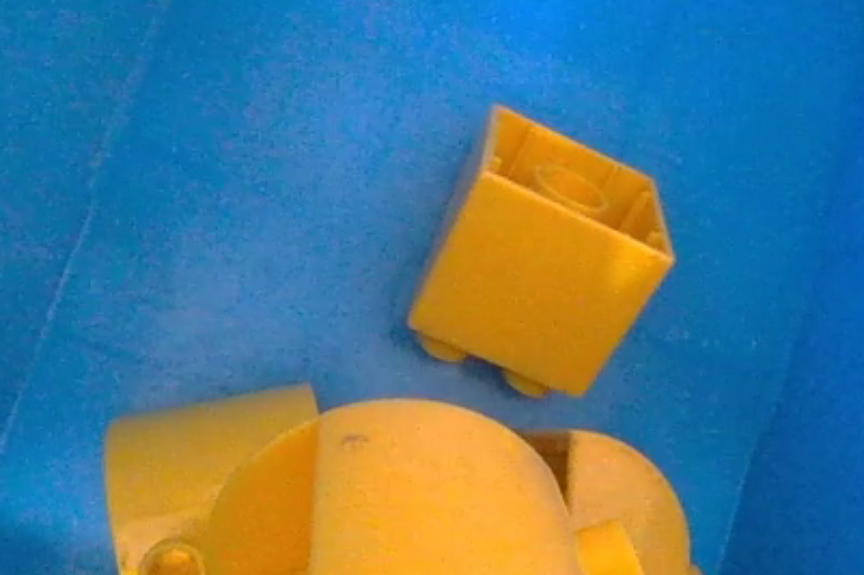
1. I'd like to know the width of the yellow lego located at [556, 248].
It's about 0.032 m across.
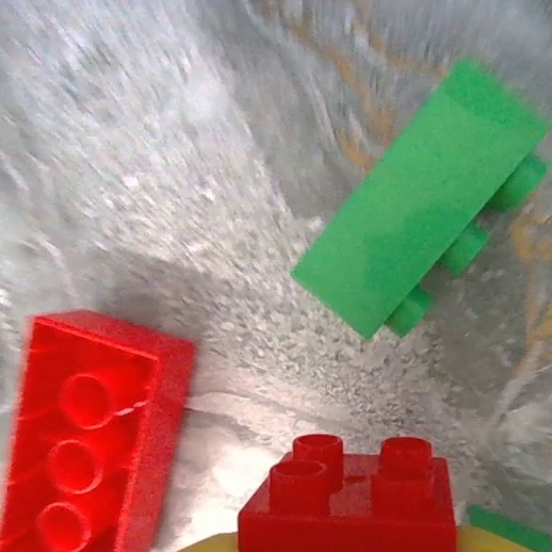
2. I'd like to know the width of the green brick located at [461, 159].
It's about 0.024 m across.
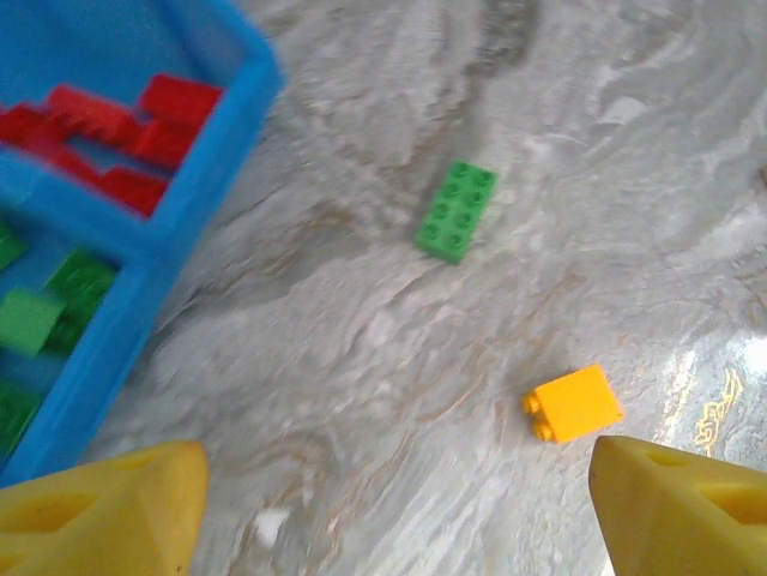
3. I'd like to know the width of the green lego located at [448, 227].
It's about 0.031 m across.
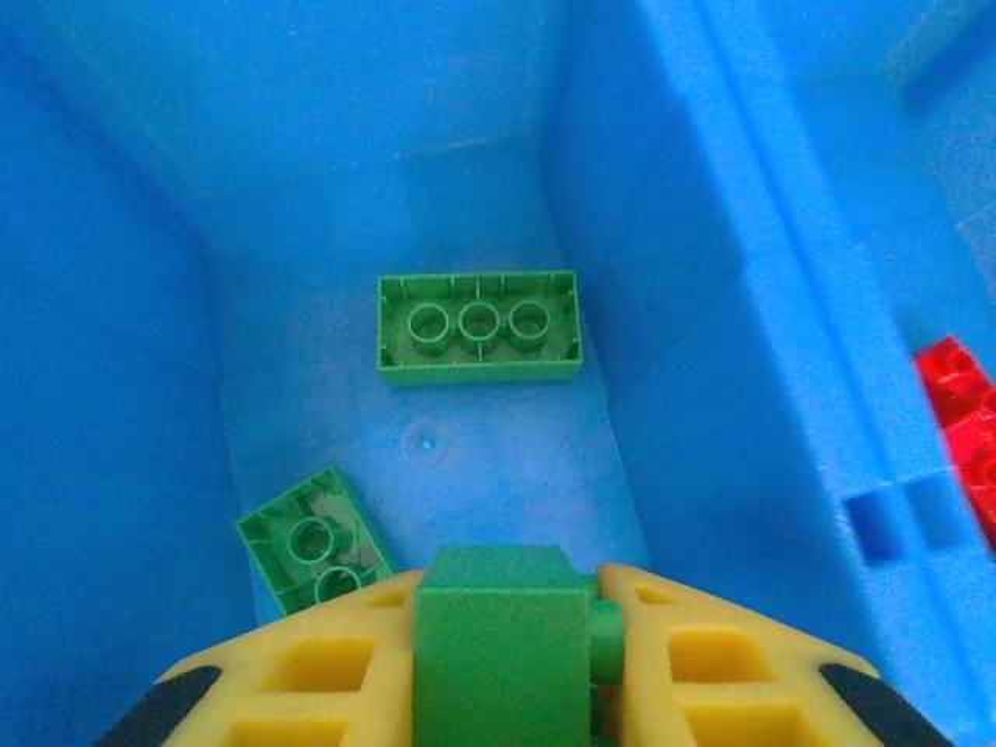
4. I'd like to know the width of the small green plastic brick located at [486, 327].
It's about 0.035 m across.
